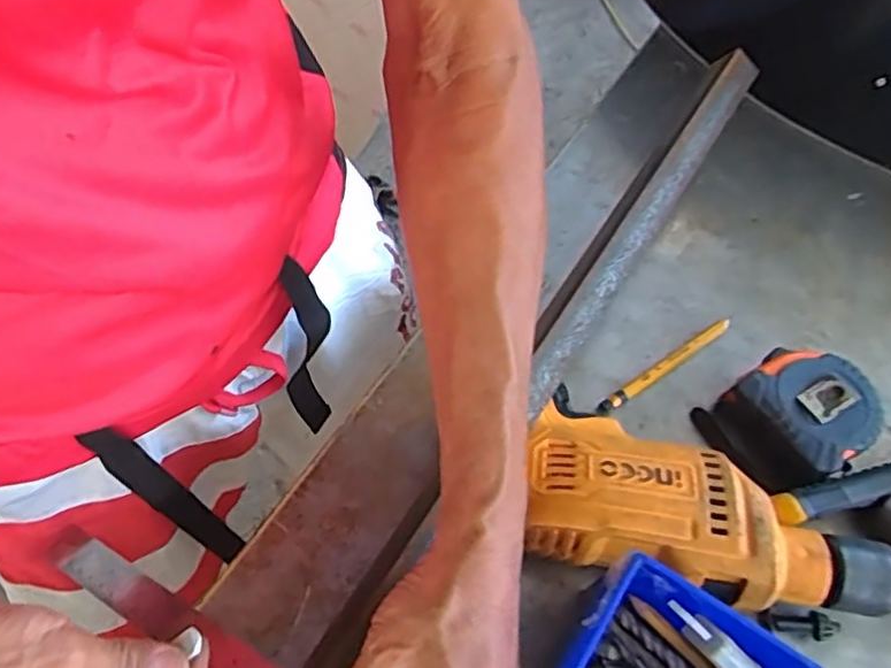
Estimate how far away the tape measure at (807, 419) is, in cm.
46.3
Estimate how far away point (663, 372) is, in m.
0.499
